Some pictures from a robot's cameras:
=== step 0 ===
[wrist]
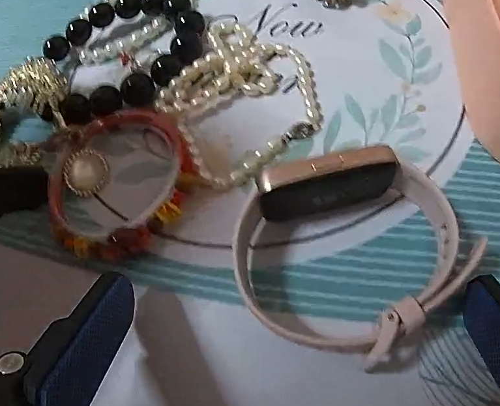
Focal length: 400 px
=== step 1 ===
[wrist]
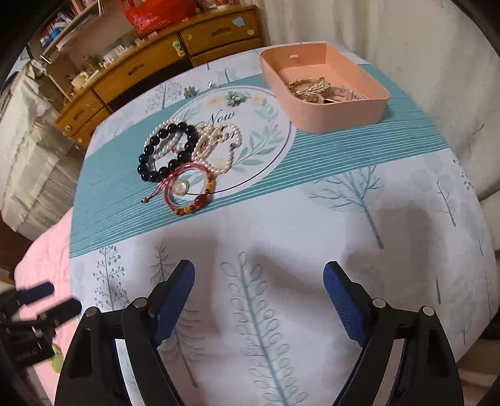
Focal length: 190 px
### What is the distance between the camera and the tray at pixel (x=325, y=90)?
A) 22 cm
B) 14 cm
A

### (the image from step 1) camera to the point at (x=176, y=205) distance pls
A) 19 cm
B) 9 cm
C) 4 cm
A

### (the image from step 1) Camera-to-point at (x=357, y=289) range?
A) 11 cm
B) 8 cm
B

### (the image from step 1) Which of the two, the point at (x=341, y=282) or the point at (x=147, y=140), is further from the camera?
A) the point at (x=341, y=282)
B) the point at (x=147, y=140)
B

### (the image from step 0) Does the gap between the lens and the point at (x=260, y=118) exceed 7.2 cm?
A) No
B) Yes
B

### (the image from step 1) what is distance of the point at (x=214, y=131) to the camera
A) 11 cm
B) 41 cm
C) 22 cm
C

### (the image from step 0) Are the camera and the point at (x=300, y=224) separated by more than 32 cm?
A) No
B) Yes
A

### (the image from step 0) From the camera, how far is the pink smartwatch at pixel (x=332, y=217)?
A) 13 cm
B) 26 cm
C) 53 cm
A

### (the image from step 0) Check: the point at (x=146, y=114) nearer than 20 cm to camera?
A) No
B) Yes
B

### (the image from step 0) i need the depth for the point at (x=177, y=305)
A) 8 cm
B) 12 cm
B

